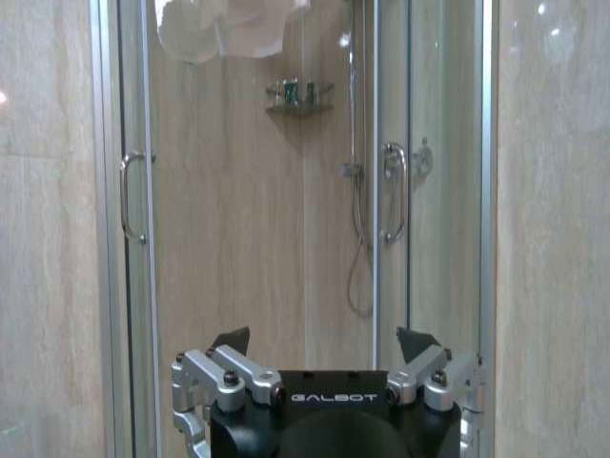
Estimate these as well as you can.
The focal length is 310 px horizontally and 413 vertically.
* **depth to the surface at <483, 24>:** 82.5cm
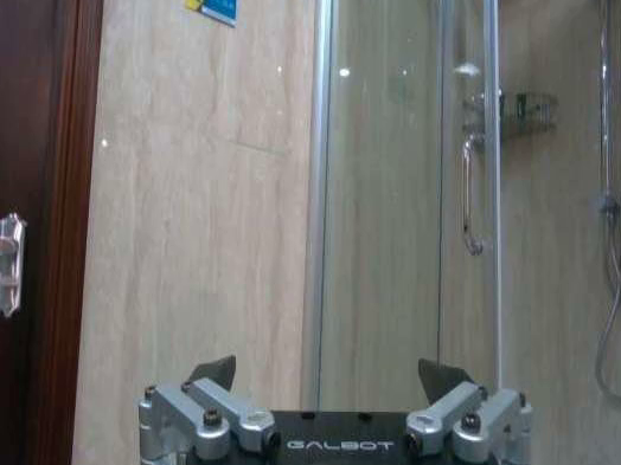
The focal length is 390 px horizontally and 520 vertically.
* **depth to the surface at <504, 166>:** 148.2cm
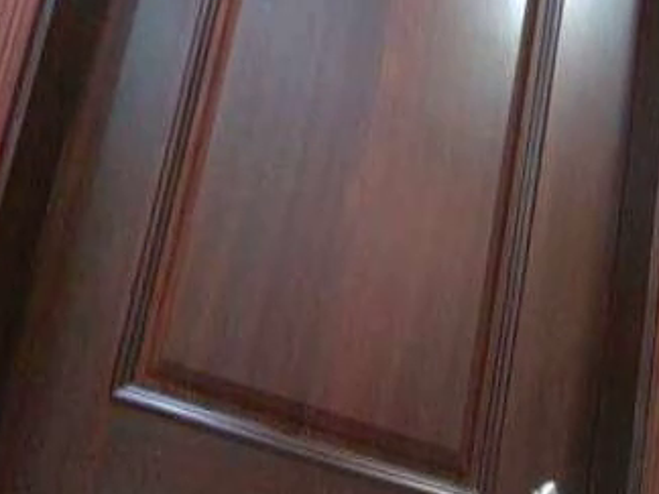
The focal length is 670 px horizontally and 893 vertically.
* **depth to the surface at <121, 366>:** 78.0cm
